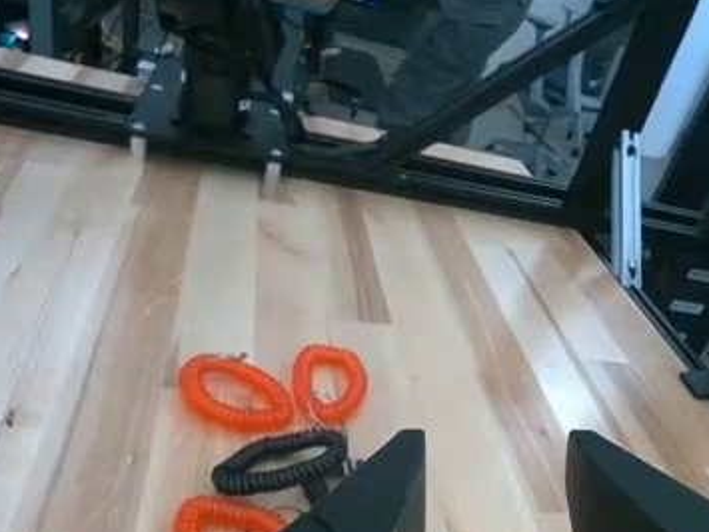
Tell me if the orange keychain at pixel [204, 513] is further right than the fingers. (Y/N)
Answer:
N.
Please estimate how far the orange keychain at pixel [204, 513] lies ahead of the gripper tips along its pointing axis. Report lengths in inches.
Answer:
Still 5 inches.
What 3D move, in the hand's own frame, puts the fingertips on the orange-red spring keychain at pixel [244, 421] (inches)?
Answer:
You'd move 4 inches left, 3 inches down and 7 inches forward.
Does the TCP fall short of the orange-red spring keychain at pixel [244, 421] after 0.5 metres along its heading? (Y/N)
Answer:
N.
